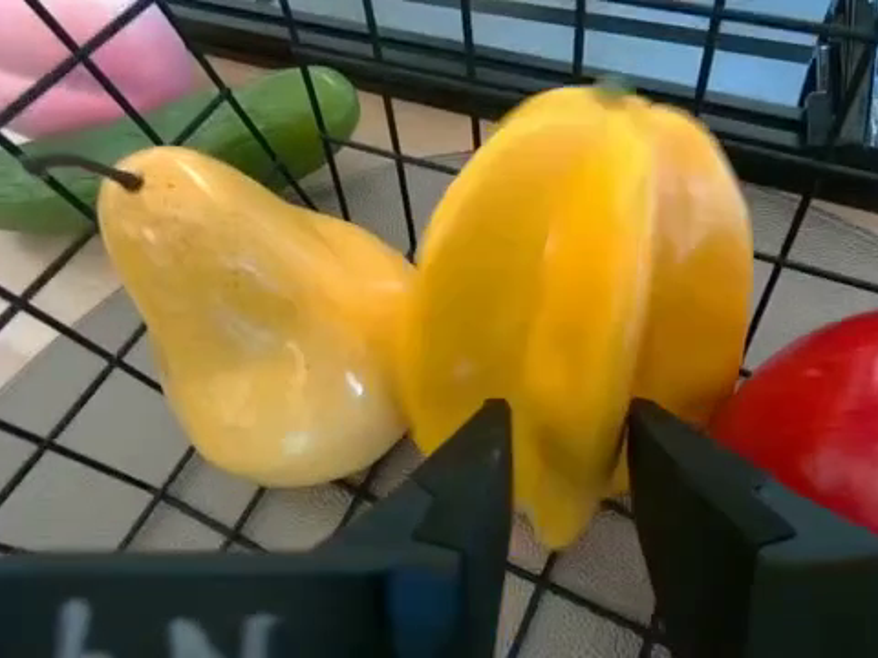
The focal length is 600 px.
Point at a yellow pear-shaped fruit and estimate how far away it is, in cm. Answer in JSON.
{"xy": [269, 289], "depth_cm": 13.1}
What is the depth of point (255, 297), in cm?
13.1
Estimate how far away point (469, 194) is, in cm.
11.0
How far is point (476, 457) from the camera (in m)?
0.079
